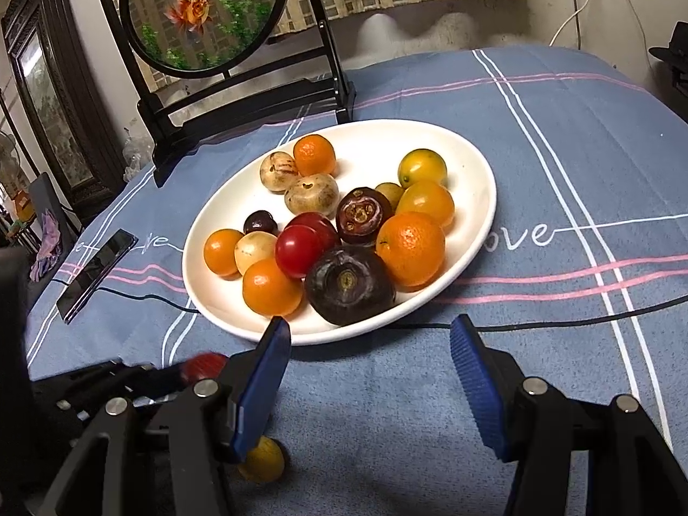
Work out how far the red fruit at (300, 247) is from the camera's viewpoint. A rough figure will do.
about 186 mm
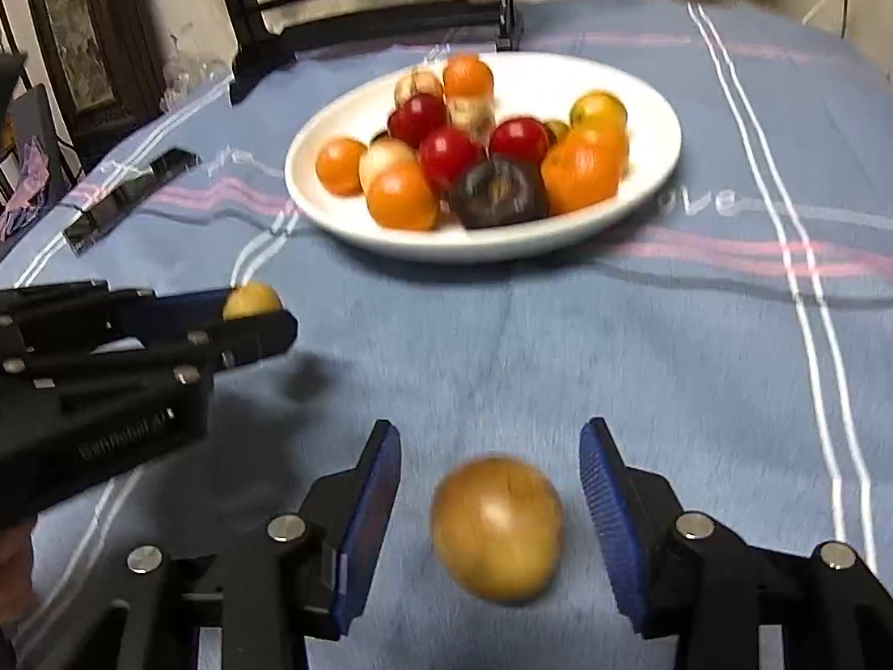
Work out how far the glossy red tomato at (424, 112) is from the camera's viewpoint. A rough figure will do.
about 280 mm
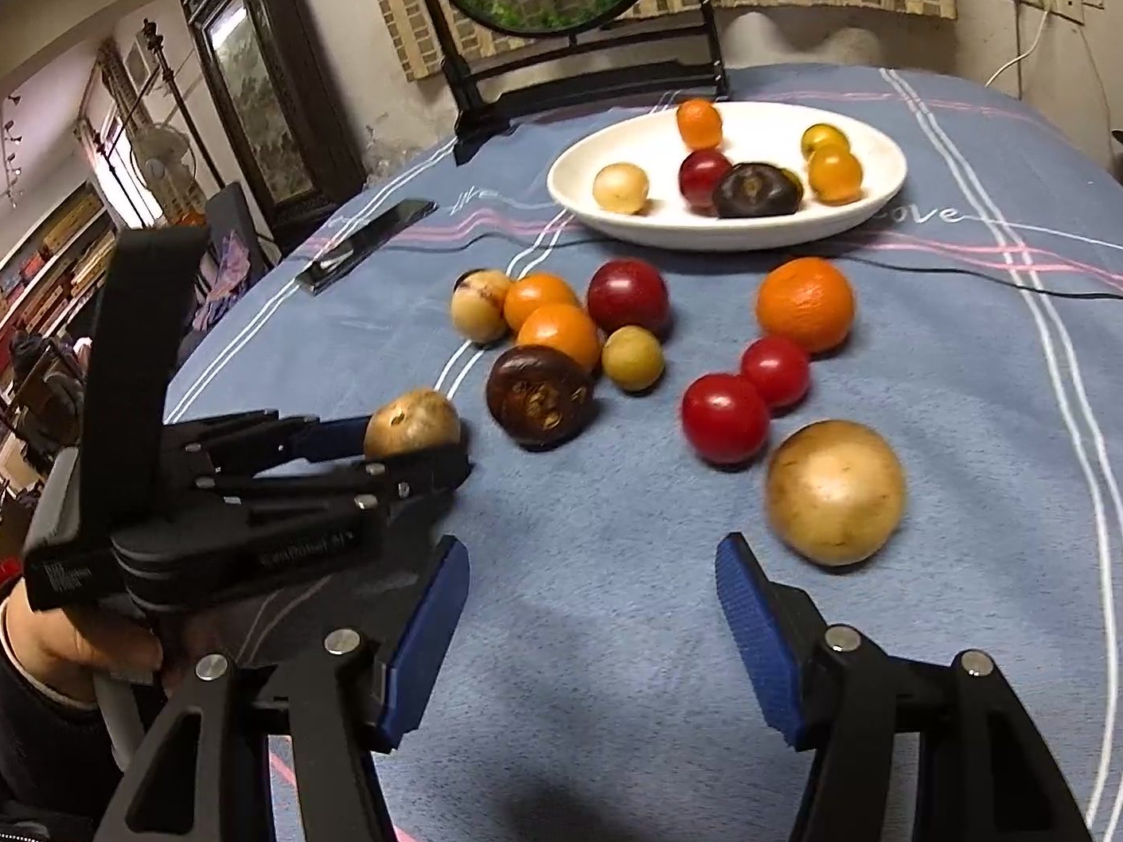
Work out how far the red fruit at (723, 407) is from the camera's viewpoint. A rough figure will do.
about 161 mm
